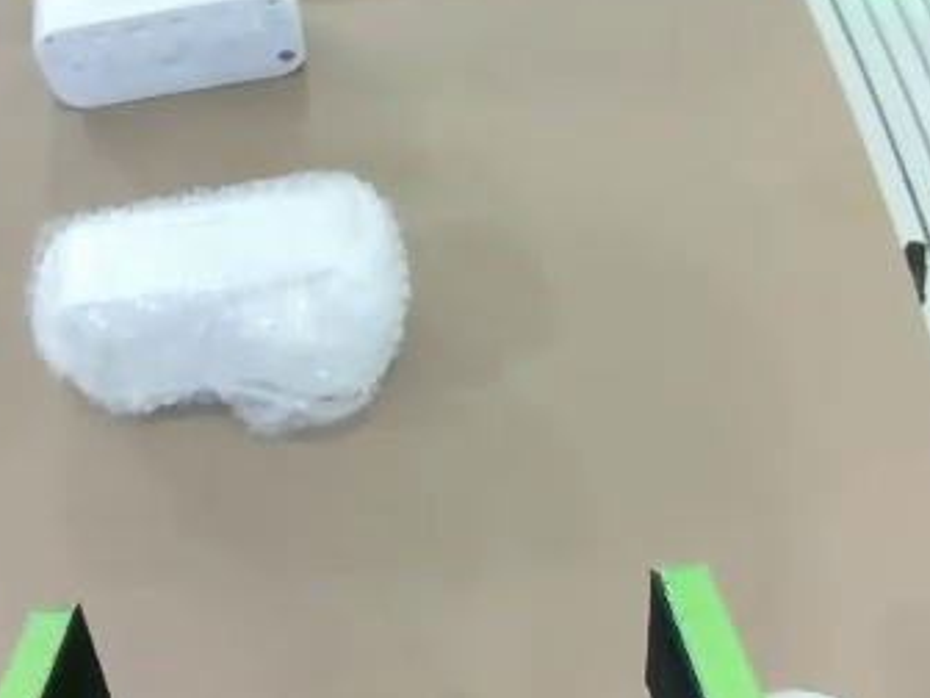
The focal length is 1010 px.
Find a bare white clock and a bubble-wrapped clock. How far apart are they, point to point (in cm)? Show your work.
Bare white clock: at (170, 15), depth: about 46.9 cm
Bubble-wrapped clock: at (220, 297), depth: about 38.9 cm
Difference in the image plane: about 14.6 cm
Depth difference = 46.9 - 38.9 = 8.0 cm
Total distance = sqrt(difference in the image plane^2 + depth difference^2) = sqrt(14.6^2 + 8.0^2) = 16.6 cm
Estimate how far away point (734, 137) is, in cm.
50.2
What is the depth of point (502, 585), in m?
0.417
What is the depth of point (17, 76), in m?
0.543
